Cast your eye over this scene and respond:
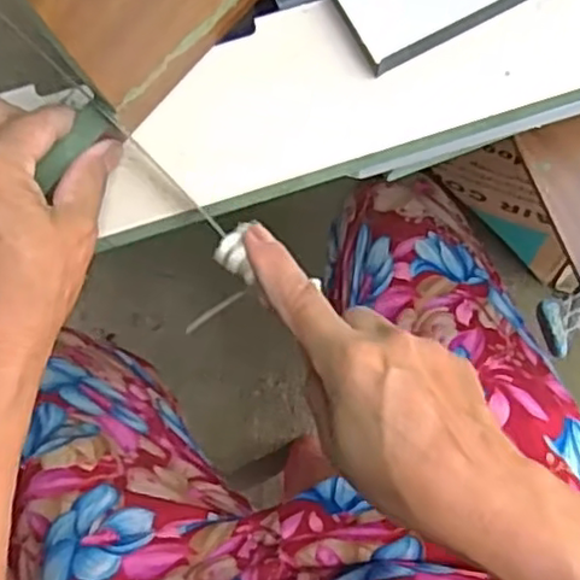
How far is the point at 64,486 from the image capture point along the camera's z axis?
527mm

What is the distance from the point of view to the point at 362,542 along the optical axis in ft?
1.383

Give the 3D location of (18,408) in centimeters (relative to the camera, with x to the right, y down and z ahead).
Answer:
(-10.9, 4.8, 33.7)

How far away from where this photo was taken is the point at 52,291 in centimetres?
34.5

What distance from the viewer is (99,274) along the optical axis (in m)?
1.017

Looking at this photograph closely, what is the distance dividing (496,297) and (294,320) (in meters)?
0.226

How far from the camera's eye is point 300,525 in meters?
0.456

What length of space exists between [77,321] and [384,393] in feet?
2.500

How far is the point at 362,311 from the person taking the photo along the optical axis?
1.209 feet

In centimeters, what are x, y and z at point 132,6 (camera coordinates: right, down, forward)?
(-6.7, -12.4, 34.3)

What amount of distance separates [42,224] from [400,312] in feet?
0.834

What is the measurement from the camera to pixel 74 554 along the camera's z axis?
1.607 ft

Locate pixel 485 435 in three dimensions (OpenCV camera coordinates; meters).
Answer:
(0.084, 0.062, 0.322)

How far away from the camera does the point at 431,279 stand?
51.8cm

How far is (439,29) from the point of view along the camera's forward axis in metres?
0.377
